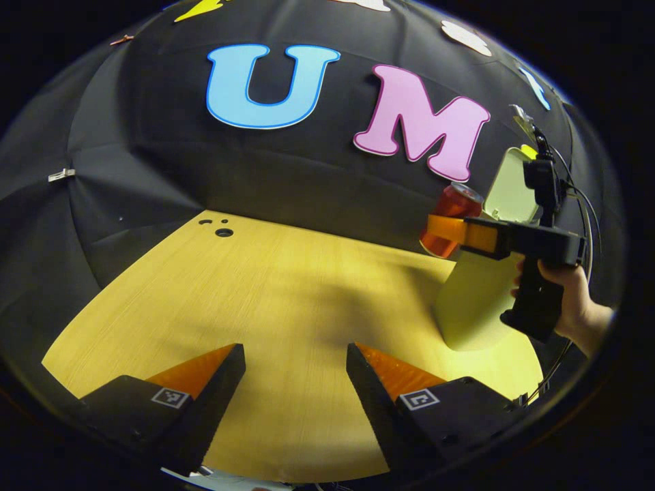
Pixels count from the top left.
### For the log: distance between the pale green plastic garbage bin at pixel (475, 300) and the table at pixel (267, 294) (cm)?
41.9 centimeters

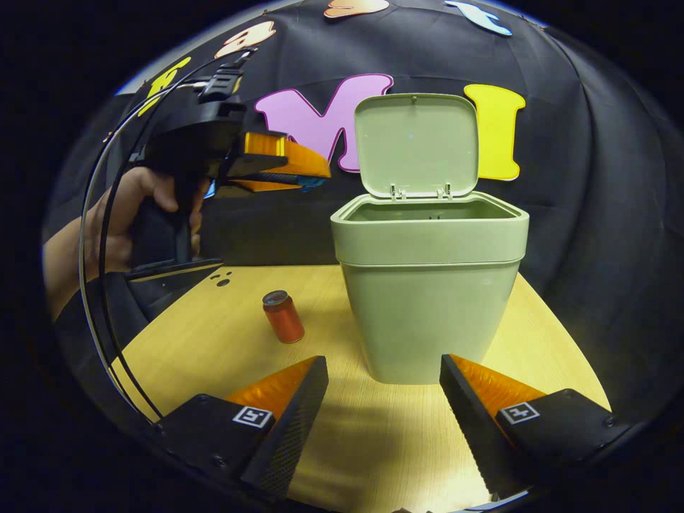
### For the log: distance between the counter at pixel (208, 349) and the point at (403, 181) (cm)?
59.2 centimeters

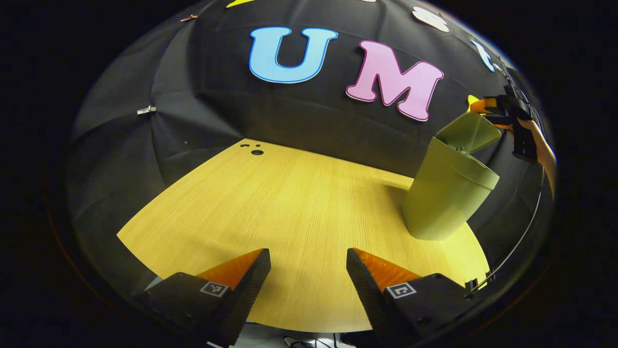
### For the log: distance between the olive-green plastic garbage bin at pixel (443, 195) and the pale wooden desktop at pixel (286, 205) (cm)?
40.5 centimeters

